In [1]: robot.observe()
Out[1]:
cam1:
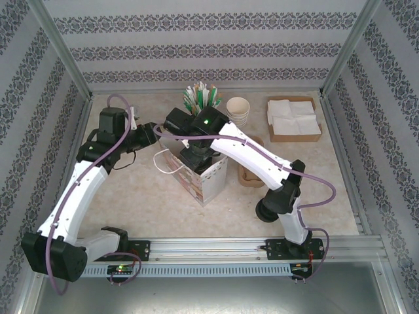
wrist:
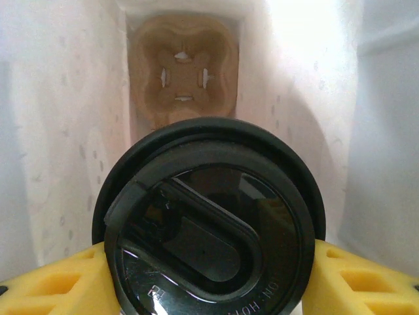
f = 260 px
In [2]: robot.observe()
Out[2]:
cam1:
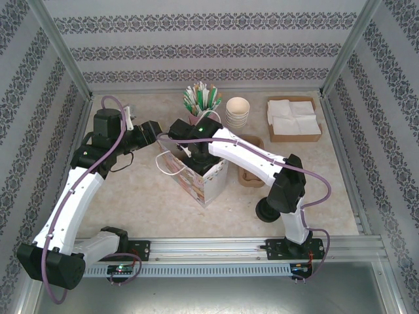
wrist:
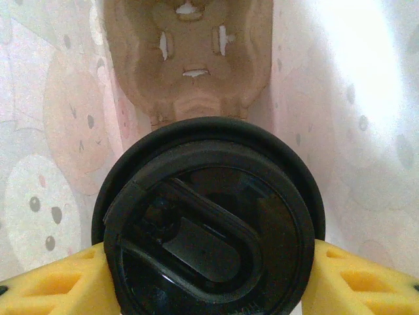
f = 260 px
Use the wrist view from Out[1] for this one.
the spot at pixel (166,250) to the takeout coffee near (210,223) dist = 1.7 cm.
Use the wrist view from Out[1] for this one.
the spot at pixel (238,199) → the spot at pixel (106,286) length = 5.0 cm.
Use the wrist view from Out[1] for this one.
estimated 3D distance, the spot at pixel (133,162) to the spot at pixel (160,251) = 3.2 cm.
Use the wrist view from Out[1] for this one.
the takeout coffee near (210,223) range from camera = 8.5 cm.
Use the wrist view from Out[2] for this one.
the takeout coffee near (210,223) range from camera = 8.3 cm.
